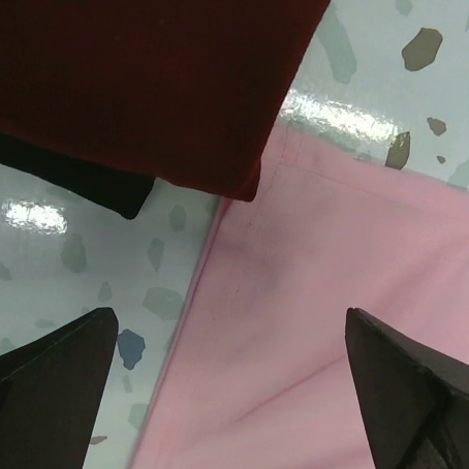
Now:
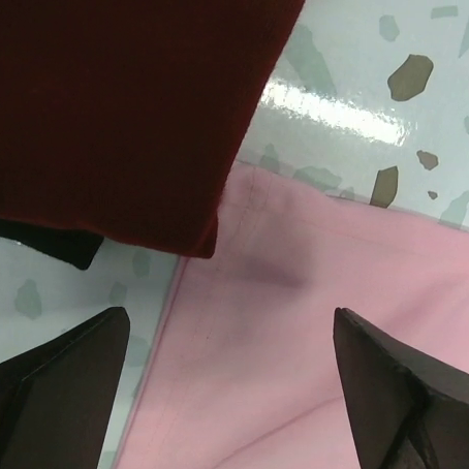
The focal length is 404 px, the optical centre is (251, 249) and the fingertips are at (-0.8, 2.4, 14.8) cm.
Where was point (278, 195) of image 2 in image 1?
[306, 154]
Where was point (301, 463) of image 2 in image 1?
[317, 418]
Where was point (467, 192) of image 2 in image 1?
out of view
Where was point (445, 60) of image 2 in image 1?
[453, 33]
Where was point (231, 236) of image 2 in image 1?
[265, 188]
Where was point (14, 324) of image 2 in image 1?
[60, 279]
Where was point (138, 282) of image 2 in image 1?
[175, 237]
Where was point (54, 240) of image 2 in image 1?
[106, 187]
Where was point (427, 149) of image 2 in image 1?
[436, 116]
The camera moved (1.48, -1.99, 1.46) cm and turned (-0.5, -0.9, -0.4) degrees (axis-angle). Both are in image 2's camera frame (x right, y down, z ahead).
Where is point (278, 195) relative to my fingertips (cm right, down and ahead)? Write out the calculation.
Match in image 1: (306, 154)
Lens distortion: small
Without the rotation = (306, 154) rotated by (0.5, 0.9, 0.4) degrees = (313, 150)
Disparity in y = 150 - 195 = -45 px
Pixels from centre = 150 - 249 = -99 px
Depth = (focal length · move down - pixels from centre · move ahead) / disparity = (404 · (-1.99) - (-99) · 1.46) / (-45) = (-803.96 - (-144.54)) / (-45) = -659.42 / (-45) = 14.7 cm
Right of the camera = (x - centre x) · depth / focal length = (278 - 251) · 14.7 / 404 = 1.0 cm
Down from the camera = (y - centre y) · depth / focal length = (195 - 249) · 14.7 / 404 = -2.0 cm
From the fingertips = (right, down, depth) - fingertips = (1.0, -2.0, 14.7) - (-0.8, 2.4, 14.8) = (1.8, -4.4, -0.1) cm
Between the fingers? no
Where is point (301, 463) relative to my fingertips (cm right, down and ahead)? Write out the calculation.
Match in image 1: (317, 418)
Lens distortion: small
Without the rotation = (317, 418) rotated by (0.5, 0.9, 0.4) degrees = (322, 415)
Disparity in y = 415 - 463 = -48 px
Pixels from centre = 415 - 249 = 166 px
Depth = (focal length · move down - pixels from centre · move ahead) / disparity = (404 · (-1.99) - 166 · 1.46) / (-48) = (-803.96 - 242.36) / (-48) = -1046.32 / (-48) = 21.8 cm
Right of the camera = (x - centre x) · depth / focal length = (301 - 251) · 21.8 / 404 = 2.7 cm
Down from the camera = (y - centre y) · depth / focal length = (463 - 249) · 21.8 / 404 = 11.5 cm
From the fingertips = (right, down, depth) - fingertips = (2.7, 11.5, 21.8) - (-0.8, 2.4, 14.8) = (3.5, 9.1, 7.0) cm
Between the fingers? no
